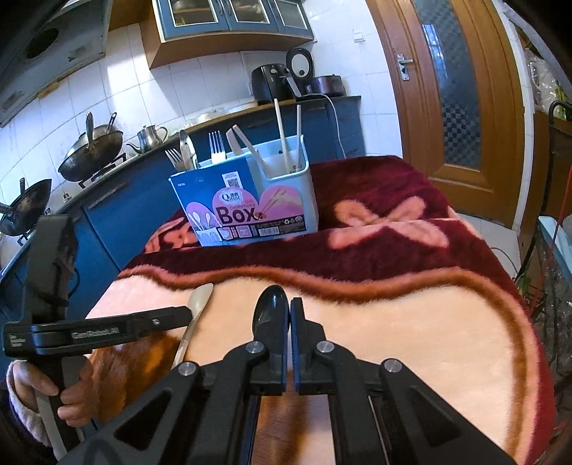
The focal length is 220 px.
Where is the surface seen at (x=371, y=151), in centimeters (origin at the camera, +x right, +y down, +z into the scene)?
(62.0, -70.4, 140.2)

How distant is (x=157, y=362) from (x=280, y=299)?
0.496 ft

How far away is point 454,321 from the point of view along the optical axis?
0.12 metres

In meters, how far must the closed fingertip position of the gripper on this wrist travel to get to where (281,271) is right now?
0.10

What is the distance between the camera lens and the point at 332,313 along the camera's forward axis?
0.17 metres

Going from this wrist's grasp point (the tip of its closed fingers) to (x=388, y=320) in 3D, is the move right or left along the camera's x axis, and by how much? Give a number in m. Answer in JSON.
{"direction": "right", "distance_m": 0.077}

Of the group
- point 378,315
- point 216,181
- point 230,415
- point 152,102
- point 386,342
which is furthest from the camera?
point 152,102

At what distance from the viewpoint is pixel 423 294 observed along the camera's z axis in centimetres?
15.4

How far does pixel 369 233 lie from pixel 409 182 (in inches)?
6.50

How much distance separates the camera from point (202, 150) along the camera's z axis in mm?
680

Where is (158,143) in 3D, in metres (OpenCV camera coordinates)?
(-0.638, -0.522, 0.864)

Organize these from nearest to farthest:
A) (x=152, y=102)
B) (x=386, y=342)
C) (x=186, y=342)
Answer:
(x=386, y=342), (x=186, y=342), (x=152, y=102)

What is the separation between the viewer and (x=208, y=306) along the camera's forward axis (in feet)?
0.69

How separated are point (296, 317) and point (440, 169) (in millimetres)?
1483

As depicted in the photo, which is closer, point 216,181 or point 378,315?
point 378,315

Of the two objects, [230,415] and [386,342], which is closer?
[230,415]

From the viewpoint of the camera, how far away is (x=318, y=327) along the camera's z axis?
94mm

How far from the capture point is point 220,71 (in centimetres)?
100.6

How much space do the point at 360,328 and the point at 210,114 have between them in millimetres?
1148

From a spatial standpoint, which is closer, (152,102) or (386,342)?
(386,342)

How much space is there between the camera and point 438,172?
1103 mm

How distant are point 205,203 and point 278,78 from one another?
113.2cm

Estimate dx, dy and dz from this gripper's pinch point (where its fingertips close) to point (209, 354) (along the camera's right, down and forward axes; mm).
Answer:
(-66, 53, 33)

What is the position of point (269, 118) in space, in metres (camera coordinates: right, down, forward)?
(-0.075, -0.552, 0.819)

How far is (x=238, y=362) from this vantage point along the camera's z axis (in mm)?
68

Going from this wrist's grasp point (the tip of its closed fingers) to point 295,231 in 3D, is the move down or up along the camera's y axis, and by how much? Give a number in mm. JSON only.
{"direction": "up", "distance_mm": 57}
